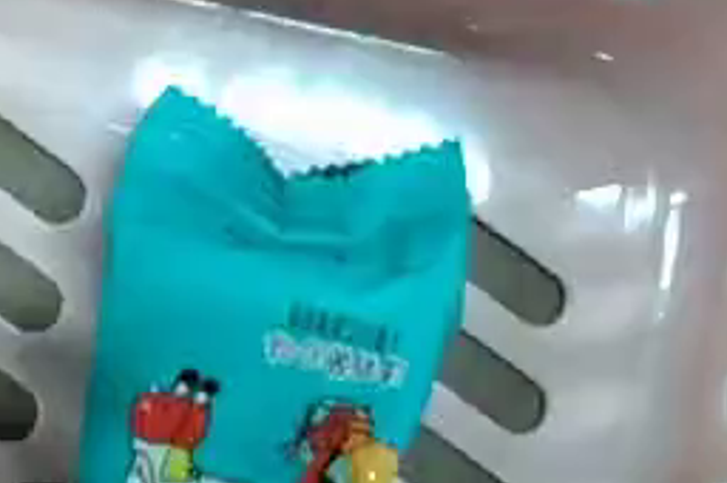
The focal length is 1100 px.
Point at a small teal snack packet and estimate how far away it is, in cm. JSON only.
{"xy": [282, 311], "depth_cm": 15.7}
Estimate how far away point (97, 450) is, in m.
0.156
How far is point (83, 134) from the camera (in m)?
0.183
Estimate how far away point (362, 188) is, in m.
0.171
